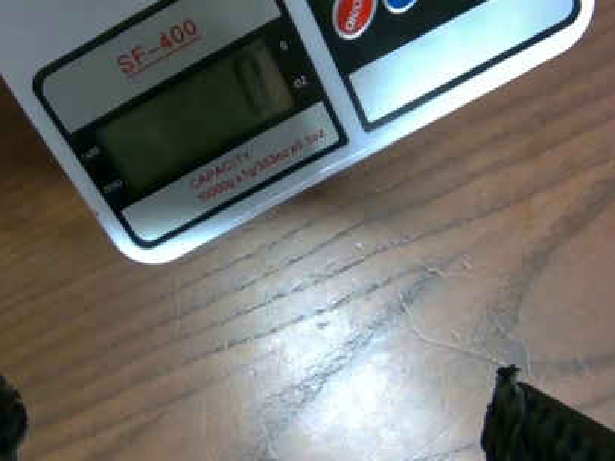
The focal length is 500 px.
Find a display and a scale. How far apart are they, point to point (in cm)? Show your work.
Display: pixel (174, 131), depth ≈ 13.6 cm
Scale: pixel (212, 78), depth ≈ 13.2 cm
Difference across the image ≈ 1.7 cm
Depth difference = 13.6 - 13.2 = 0.4 cm
Straight-line distance = √(difference across the image² + depth difference²) = √(1.7² + 0.4²) = 1.7 cm
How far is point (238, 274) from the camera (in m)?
0.17
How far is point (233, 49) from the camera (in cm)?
13.0
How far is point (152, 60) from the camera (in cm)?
12.9
